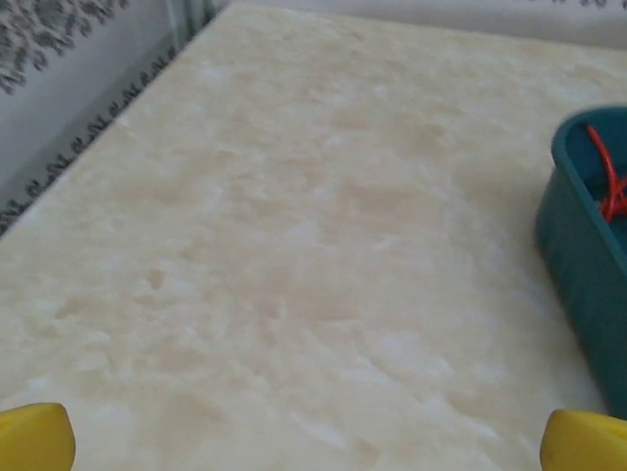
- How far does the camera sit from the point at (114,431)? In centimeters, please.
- Looks like 20.4cm.
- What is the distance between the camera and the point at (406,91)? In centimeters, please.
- 40.2cm from the camera.
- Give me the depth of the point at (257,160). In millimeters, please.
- Somewhere near 338mm.
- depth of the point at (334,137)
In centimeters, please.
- I'd say 35.7cm.
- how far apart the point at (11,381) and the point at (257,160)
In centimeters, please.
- Best guess: 20.1cm.
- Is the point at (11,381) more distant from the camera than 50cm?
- No.
